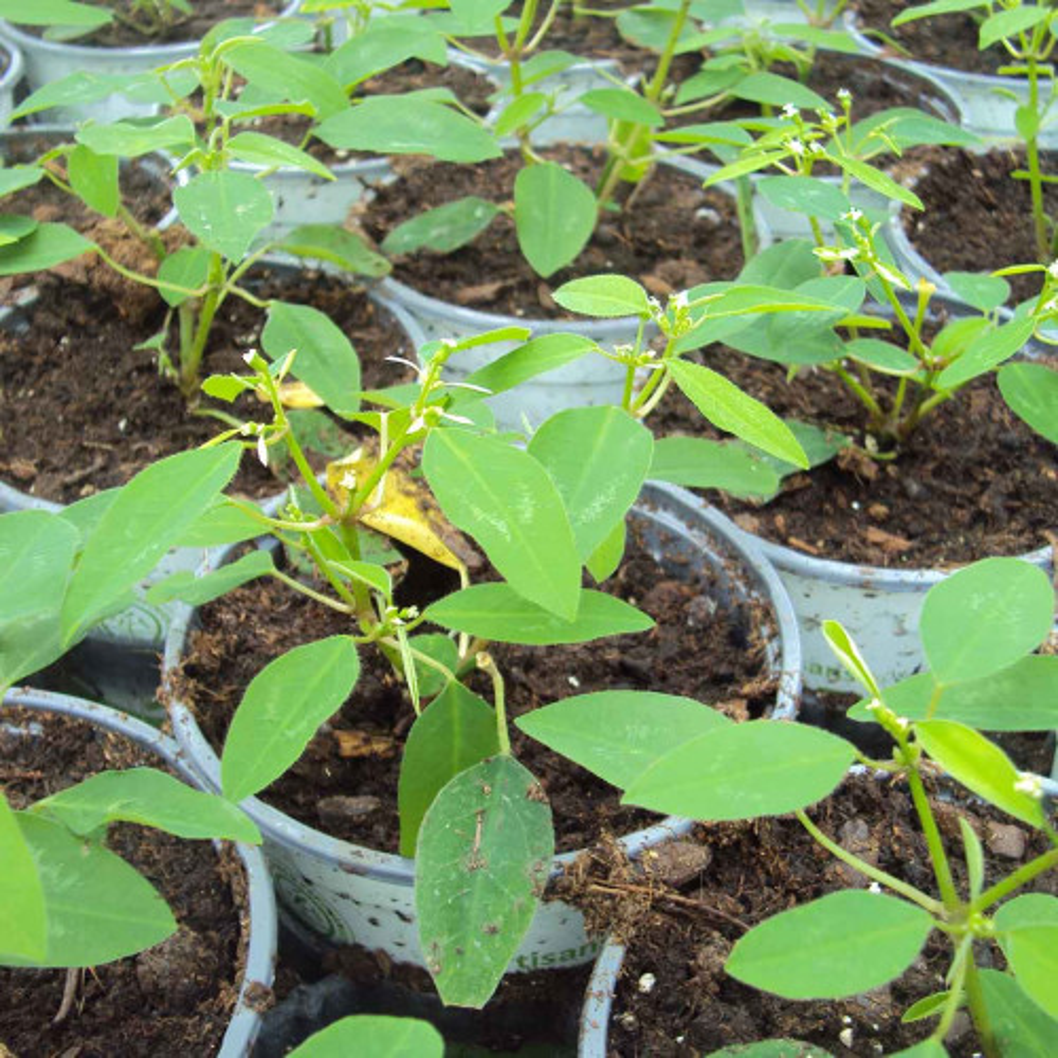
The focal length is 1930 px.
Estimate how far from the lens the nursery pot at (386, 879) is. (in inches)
About 15.0 inches
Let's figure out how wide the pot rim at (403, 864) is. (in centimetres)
About 12.3 centimetres
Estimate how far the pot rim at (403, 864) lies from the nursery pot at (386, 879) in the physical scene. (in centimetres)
About 0.5 centimetres
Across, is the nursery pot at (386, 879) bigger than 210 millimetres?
Nope
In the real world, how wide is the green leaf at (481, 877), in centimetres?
About 2.3 centimetres
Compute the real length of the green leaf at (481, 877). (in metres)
About 0.046 metres
